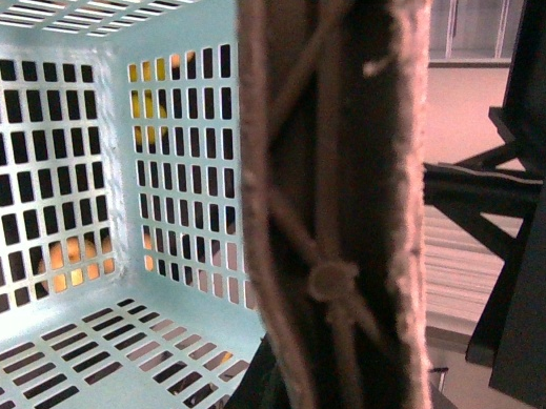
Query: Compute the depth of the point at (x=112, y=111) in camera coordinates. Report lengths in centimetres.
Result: It's 32.3 cm away.
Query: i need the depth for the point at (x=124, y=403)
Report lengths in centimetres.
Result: 24.9 cm, roughly.
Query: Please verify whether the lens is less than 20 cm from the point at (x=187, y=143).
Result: No
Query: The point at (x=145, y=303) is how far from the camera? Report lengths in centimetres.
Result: Somewhere near 34.5 cm.
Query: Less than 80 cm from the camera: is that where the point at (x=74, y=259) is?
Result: Yes
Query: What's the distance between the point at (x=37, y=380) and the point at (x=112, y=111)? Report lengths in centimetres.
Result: 19.2 cm or so.
